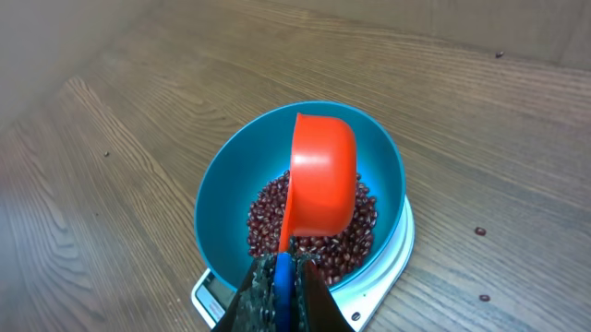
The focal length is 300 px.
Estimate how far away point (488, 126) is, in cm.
31.2
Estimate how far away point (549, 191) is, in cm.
26.1
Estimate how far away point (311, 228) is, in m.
0.137
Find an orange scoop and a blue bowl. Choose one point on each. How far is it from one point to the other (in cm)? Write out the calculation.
Orange scoop: pixel (323, 167), depth ≈ 13.1 cm
Blue bowl: pixel (251, 160), depth ≈ 29.6 cm
Gap in the image plane ≈ 5.4 cm
Depth gap = 29.6 − 13.1 = 16.5 cm
Straight-line distance = √(gap in the image plane² + depth gap²) = √(5.4² + 16.5²) = 17.4 cm
